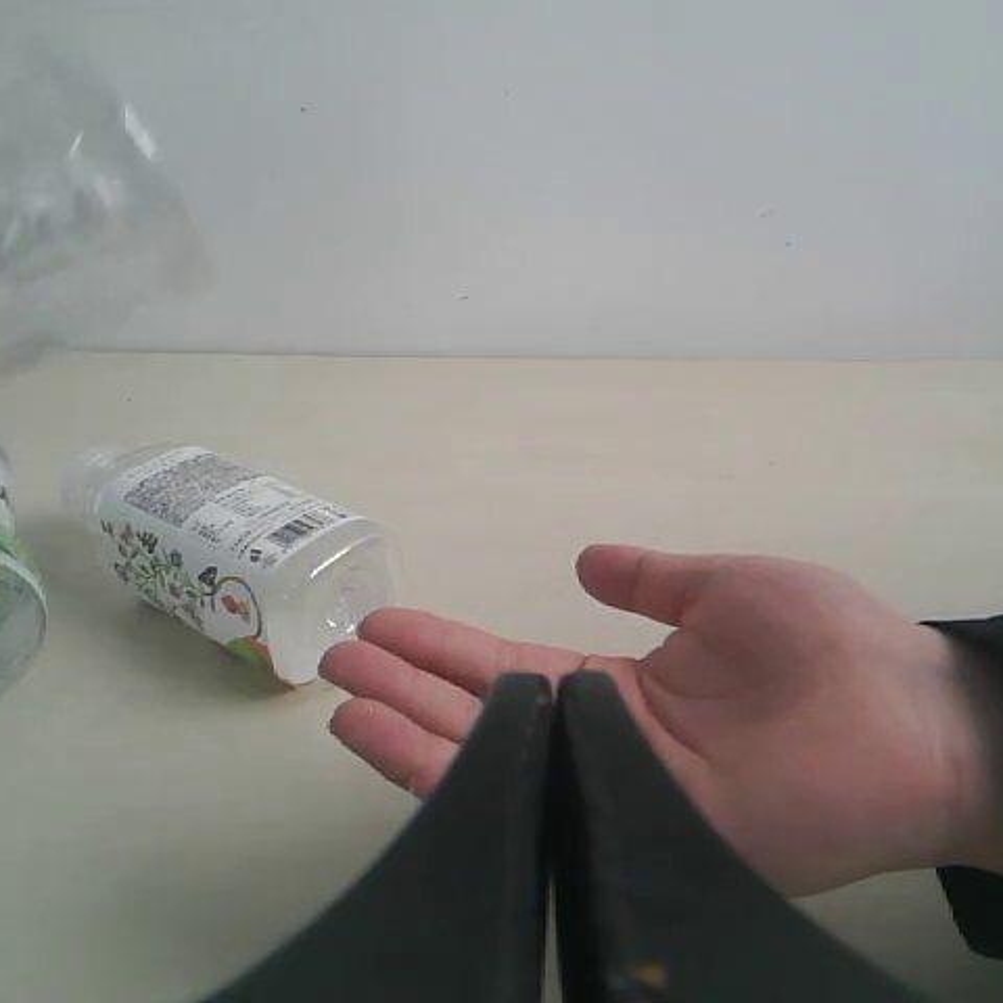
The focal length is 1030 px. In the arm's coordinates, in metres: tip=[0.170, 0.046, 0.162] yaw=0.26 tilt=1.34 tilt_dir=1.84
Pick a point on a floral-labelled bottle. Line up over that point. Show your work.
Floral-labelled bottle: pixel (228, 552)
Spot straight below the gripper: below the image
Offset right in the image ≈ -0.123 m
Offset up in the image ≈ 0.217 m
Image right, in the arm's axes = (cos(yaw), sin(yaw)) = (cos(0.26), sin(0.26)) = (0.966, 0.257)
Image up, in the arm's axes = (-sin(yaw), cos(yaw)) = (-0.257, 0.966)
Move = offset right × image right + offset up × image up = -0.123 × (0.966, 0.257) + 0.217 × (-0.257, 0.966) = (-0.175, 0.178) m
New position = tip + move = (0.170, 0.046) + (-0.175, 0.178) = (-0.005, 0.224) m
Distance to move = √((-0.175)² + 0.178²) = 0.250 m
Lined up already (within 0.02 m)? 0.250 ≥ 0.02, so no
